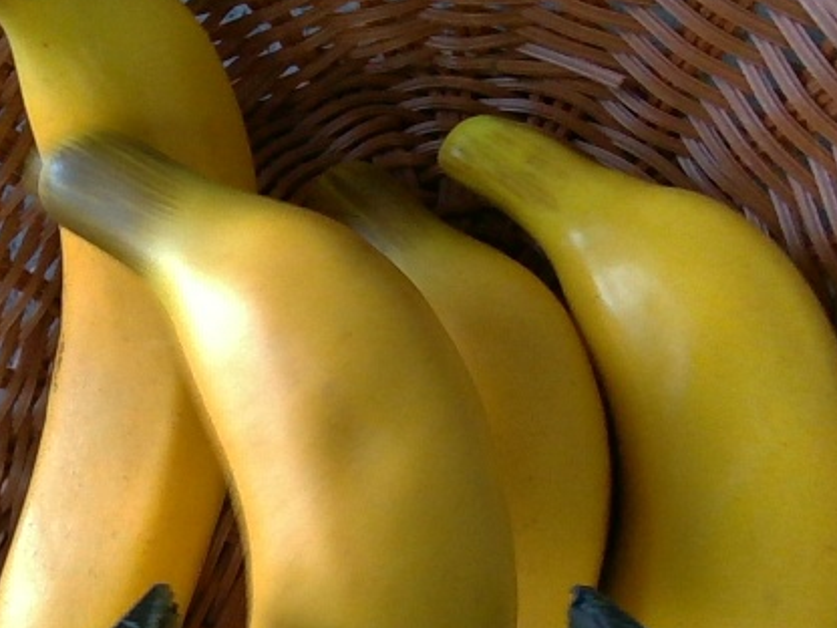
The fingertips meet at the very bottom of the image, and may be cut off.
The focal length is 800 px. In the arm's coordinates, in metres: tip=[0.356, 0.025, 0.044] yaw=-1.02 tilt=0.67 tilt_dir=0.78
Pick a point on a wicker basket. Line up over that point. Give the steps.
Wicker basket: at (761, 73)
Spot straight below the gripper: (367, 610)
Offset right in the picture ≈ 0.064 m
Offset up in the picture ≈ 0.090 m
Picture right, in the arm's axes = (cos(yaw), sin(yaw)) = (cos(-1.02), sin(-1.02)) = (0.523, -0.852)
Picture up, in the arm's axes = (-sin(yaw), cos(yaw)) = (0.852, 0.523)
Move = offset right · picture right + offset up · picture up = 0.064 · (0.523, -0.852) + 0.090 · (0.852, 0.523) = (0.110, -0.007) m
New position = tip + move = (0.356, 0.025) + (0.110, -0.007) = (0.466, 0.018) m
Length of the move = √(0.110² + (-0.007)²) = 0.110 m
Lined up to begin with (within 0.02 m)? 0.110 ≥ 0.02, so no
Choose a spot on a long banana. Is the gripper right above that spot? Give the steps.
Long banana: at (123, 502)
Spot straight below the gripper: (367, 610)
Offset right in the picture ≈ -0.046 m
Offset up in the picture ≈ 0.014 m
Picture right, in the arm's axes = (cos(yaw), sin(yaw)) = (cos(-1.02), sin(-1.02)) = (0.523, -0.852)
Picture up, in the arm's axes = (-sin(yaw), cos(yaw)) = (0.852, 0.523)
Move = offset right · picture right + offset up · picture up = -0.046 · (0.523, -0.852) + 0.014 · (0.852, 0.523) = (-0.012, 0.047) m
New position = tip + move = (0.356, 0.025) + (-0.012, 0.047) = (0.344, 0.072) m
Length of the move = √((-0.012)² + 0.047²) = 0.049 m
Lined up (within 0.02 m)? 0.049 ≥ 0.02, so no
